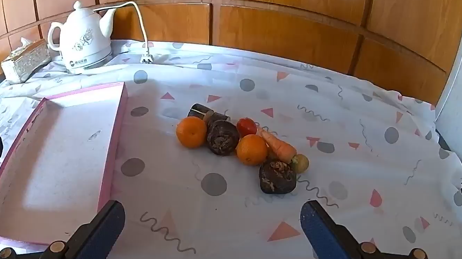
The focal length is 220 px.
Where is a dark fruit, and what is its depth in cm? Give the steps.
Location: (277, 177)
Endpoints: (277, 159), (277, 194)
Apparent span = 194 - 159 = 35 px
Real span ≈ 4.0 cm
Distance from the camera = focal length × real span / apparent span = 220 × 4.0 / 35 = 25.1 cm
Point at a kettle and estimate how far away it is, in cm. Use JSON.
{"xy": [86, 32], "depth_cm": 43.5}
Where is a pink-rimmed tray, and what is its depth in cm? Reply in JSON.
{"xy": [52, 181], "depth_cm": 22.4}
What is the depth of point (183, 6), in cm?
48.7
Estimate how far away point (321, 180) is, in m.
0.26
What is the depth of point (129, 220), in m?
0.20
